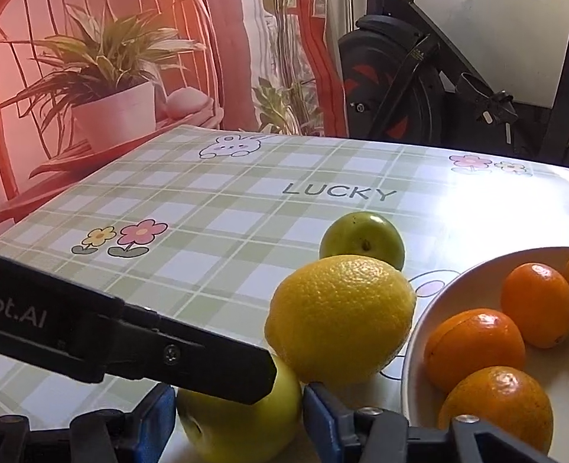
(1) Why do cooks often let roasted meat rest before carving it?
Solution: Resting helps the meat hold on to its juices when it is cut.
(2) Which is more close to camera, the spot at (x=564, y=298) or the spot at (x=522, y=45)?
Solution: spot at (x=564, y=298)
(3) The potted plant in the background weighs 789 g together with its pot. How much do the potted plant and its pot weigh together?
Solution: 789 g
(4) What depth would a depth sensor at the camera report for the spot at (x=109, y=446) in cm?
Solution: 7.2
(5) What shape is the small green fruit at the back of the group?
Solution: Round, like a ball
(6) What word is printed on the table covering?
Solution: The word printed on it is "LUCKY".
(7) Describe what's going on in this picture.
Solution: A black gripper is at a yellow-green fruit on a covered table, with other fruit, a bowl of orange fruit and a potted plant also in view.
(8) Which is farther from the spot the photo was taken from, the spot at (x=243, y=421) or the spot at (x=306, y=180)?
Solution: spot at (x=306, y=180)
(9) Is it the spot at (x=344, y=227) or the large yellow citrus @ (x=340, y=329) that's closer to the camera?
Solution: large yellow citrus @ (x=340, y=329)
